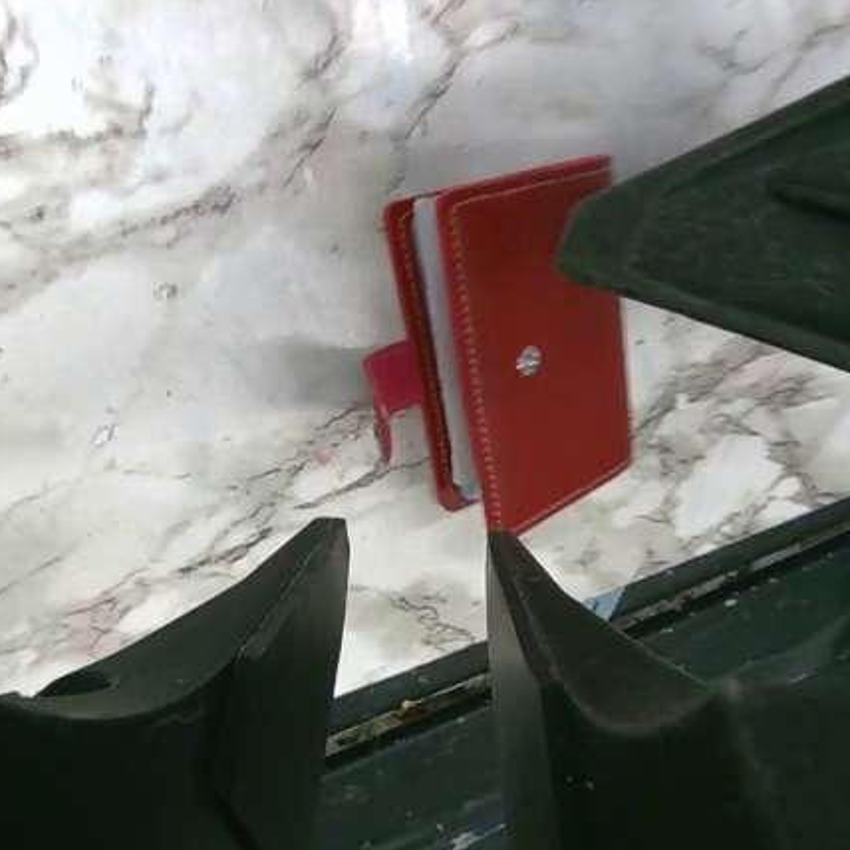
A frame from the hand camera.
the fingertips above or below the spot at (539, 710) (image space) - above
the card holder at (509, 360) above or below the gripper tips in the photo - above
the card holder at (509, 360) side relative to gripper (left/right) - right
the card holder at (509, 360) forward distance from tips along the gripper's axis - 3 in
